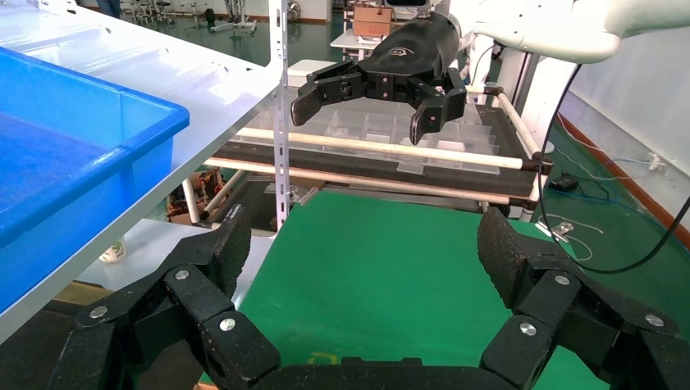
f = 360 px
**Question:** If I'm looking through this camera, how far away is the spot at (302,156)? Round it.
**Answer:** Approximately 41 inches

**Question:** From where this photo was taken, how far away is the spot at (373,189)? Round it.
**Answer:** Approximately 41 inches

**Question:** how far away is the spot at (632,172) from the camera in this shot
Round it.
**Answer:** Approximately 102 inches

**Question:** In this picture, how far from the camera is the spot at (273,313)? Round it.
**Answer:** Approximately 22 inches

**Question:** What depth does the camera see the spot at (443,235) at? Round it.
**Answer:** Approximately 29 inches

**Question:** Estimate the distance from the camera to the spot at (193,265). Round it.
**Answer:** Approximately 4 inches

